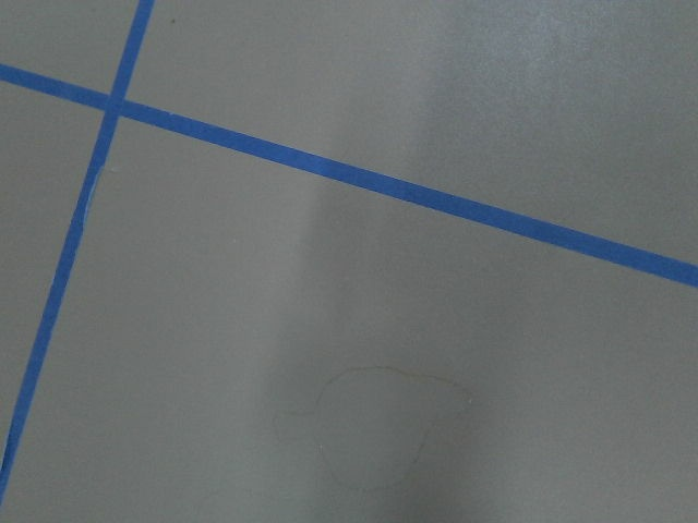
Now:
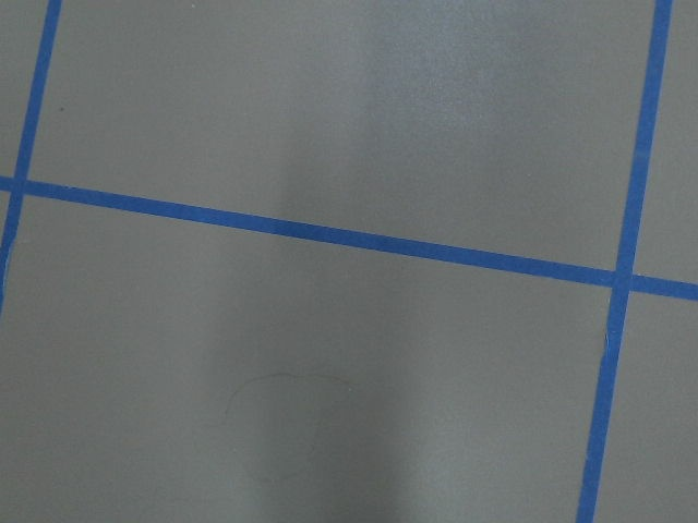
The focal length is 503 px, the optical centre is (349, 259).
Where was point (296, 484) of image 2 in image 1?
[338, 507]
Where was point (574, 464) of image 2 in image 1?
out of view
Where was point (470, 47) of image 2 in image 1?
[630, 16]
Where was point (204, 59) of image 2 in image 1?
out of view
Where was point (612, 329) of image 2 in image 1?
out of view
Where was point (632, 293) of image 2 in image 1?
out of view
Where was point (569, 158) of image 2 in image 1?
out of view
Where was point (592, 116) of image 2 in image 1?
out of view
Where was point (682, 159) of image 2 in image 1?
out of view
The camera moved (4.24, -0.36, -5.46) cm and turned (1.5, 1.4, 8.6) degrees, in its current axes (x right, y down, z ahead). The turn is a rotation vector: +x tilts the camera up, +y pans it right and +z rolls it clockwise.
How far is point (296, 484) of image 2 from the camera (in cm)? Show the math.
Same point in image 1: (338, 507)
Lens distortion: small
Corrected for the turn = (338, 507) rotated by (-1.5, -1.4, -8.6) degrees = (364, 523)
Parallax in x = 364 − 296 = 68 px
Pixels from centre = 364 − 349 = 15 px
Depth = (focal length × move right − pixels from centre × move ahead) / parallax = (503 × 4.24 − 15 × (-5.46)) / 68 = (2132.72 − (-81.9)) / 68 = 2214.62 / 68 = 32.6 cm
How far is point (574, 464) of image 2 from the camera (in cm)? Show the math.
Same point in image 1: out of view, so can't triangulate
Depth ≈ 30.6 cm
